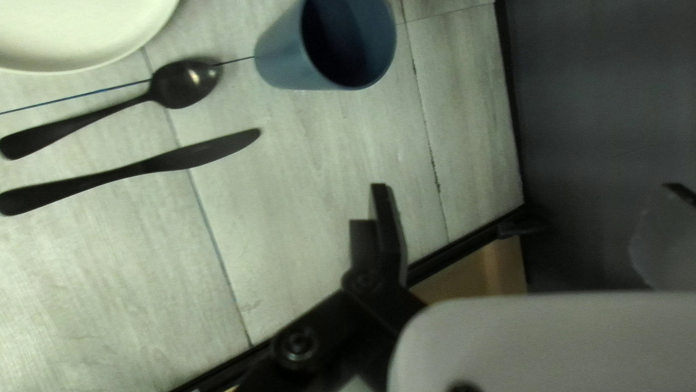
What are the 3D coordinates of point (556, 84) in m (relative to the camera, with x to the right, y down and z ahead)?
(0.300, -0.160, 0.627)

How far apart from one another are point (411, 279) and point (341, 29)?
13.09 inches

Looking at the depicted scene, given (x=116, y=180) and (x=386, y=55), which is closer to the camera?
(x=386, y=55)

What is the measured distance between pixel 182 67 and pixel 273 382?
383 mm

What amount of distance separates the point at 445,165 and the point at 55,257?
0.466 m

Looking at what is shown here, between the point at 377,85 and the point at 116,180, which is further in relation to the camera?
the point at 377,85

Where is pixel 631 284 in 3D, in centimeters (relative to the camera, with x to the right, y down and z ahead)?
(39.3, 12.3, 60.6)

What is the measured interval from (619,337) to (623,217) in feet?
2.008

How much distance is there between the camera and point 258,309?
0.490 m

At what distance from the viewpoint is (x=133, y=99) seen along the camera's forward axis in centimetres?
39.6

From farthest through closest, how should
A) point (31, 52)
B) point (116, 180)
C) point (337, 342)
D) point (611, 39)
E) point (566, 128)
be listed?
point (566, 128), point (611, 39), point (116, 180), point (31, 52), point (337, 342)

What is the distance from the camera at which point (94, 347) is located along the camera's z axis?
0.409 metres

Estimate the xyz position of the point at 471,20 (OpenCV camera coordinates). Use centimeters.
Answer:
(16.9, -23.9, 59.1)

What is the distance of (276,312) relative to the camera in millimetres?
502

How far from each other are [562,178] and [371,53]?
1.371 ft

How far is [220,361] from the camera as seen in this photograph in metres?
0.475

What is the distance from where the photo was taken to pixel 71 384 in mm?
403

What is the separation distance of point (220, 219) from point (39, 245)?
16.1 cm

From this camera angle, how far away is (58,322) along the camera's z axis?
39.1 cm

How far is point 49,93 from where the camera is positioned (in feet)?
1.200

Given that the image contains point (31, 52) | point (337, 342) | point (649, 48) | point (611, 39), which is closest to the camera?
point (337, 342)

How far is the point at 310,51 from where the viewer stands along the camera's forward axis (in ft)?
1.502

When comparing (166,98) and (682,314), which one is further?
(166,98)
